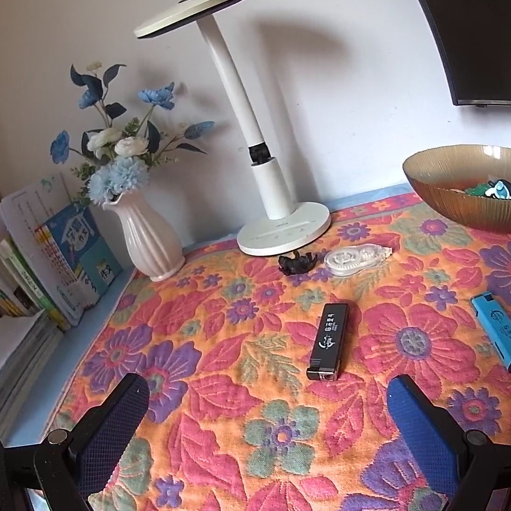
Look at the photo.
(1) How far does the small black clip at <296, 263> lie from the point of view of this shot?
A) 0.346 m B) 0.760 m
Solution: A
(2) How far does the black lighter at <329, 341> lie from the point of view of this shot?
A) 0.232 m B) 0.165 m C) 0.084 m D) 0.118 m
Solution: A
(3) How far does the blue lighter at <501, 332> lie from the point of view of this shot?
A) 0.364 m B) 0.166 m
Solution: B
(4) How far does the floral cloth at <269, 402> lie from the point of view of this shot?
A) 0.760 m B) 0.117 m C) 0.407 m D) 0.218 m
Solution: D
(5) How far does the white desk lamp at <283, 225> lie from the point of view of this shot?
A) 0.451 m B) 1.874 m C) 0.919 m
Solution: A
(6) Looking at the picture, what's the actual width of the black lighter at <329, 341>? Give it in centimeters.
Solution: 2.4 cm
